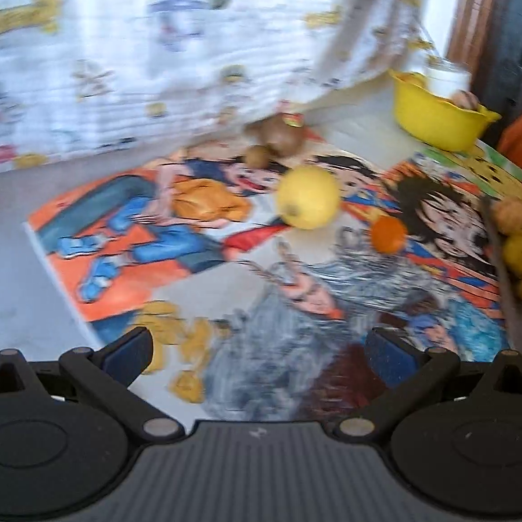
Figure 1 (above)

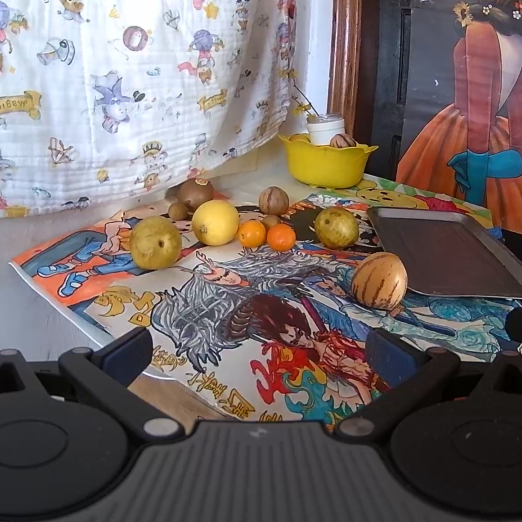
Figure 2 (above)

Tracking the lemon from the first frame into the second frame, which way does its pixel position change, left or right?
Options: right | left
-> left
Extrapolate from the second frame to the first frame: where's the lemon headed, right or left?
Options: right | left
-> right
